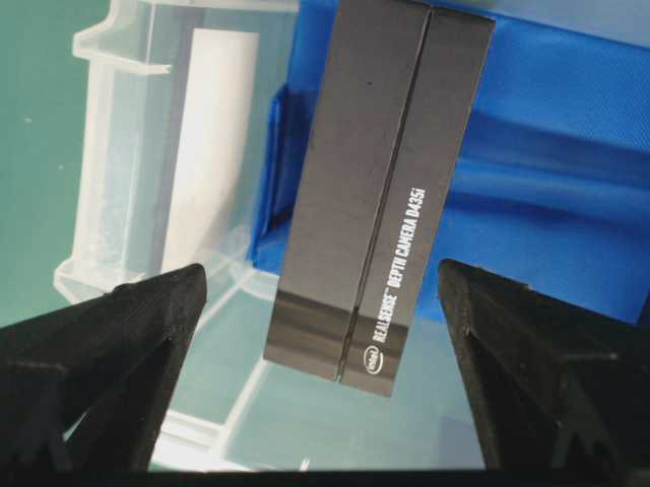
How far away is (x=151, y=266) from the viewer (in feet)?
0.761

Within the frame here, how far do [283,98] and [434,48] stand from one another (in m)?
0.103

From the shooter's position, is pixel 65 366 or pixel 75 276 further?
pixel 75 276

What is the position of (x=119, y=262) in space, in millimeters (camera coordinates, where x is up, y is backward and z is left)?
(-3, -214, 66)

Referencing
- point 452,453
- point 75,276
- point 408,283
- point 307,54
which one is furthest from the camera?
point 452,453

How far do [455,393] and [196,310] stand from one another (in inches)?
9.66

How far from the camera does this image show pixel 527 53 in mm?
292

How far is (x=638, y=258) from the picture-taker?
31.1 centimetres

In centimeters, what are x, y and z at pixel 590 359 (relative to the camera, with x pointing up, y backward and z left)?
(-1.5, -9.0, -3.7)

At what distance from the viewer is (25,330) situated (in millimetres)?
105

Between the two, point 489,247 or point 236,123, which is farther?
point 489,247

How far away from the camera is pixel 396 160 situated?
23.1 cm

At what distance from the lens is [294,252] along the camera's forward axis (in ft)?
0.821

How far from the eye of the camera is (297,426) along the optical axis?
10.72 inches

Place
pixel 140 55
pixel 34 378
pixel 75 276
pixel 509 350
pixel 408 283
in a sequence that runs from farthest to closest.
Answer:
pixel 408 283
pixel 75 276
pixel 140 55
pixel 509 350
pixel 34 378

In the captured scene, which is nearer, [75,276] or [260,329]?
[75,276]

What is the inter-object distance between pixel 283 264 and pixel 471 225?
11.3 centimetres

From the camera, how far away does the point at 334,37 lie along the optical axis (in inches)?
8.80

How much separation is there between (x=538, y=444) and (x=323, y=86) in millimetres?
151

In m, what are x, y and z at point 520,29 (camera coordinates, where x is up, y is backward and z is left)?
(0.097, -0.289, -0.087)

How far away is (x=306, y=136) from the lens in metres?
0.317

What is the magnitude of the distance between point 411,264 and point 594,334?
14.3 centimetres

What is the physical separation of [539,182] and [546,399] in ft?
0.758
